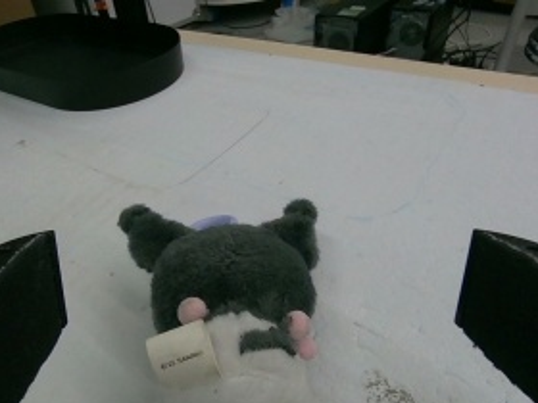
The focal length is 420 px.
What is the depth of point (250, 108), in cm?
34.3
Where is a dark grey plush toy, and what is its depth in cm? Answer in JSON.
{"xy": [239, 265], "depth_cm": 14.7}
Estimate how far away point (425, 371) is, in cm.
16.1
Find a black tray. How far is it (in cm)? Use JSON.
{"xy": [77, 62], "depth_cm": 47.8}
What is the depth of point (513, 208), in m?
0.222
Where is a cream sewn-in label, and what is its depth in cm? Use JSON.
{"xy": [179, 350], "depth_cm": 11.7}
